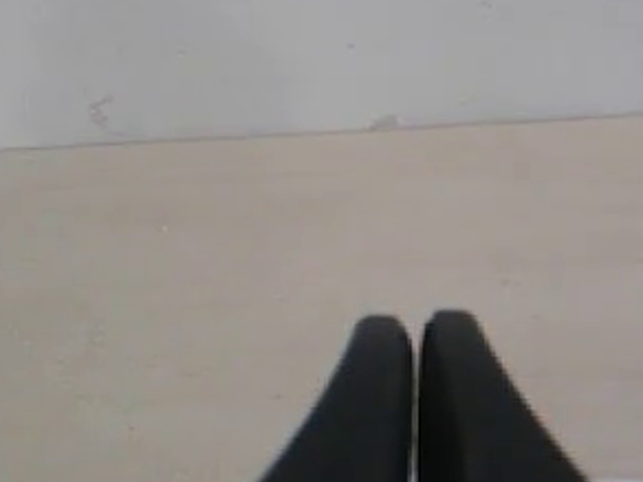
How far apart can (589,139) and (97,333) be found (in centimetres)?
33.5

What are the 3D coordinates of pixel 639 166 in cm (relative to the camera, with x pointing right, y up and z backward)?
(20.2, 4.7, -67.8)

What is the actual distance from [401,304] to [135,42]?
286mm

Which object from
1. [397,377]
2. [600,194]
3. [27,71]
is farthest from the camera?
[27,71]

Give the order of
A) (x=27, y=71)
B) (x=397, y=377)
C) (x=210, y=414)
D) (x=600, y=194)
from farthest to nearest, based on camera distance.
(x=27, y=71) > (x=600, y=194) > (x=210, y=414) > (x=397, y=377)

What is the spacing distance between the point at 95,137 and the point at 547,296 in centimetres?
38.2

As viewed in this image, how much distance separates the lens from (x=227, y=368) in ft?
1.939

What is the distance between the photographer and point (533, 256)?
0.621 m

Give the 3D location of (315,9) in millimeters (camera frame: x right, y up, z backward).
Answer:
(-4, 153, -713)

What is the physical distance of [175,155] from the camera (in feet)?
2.642

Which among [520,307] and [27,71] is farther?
[27,71]

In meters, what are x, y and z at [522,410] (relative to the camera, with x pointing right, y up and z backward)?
(0.018, -0.015, -0.096)

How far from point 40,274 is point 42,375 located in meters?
0.102

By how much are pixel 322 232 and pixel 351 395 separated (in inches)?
23.06

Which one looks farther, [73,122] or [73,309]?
[73,122]

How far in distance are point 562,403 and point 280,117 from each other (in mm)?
334

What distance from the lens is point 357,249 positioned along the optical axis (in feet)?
2.167

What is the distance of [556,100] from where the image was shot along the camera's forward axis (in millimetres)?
722

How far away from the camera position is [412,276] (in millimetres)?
627

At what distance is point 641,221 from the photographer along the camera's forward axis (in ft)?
2.063

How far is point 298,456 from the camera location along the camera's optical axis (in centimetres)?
8.9

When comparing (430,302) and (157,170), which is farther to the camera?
(157,170)

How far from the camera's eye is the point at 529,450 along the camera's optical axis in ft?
0.291
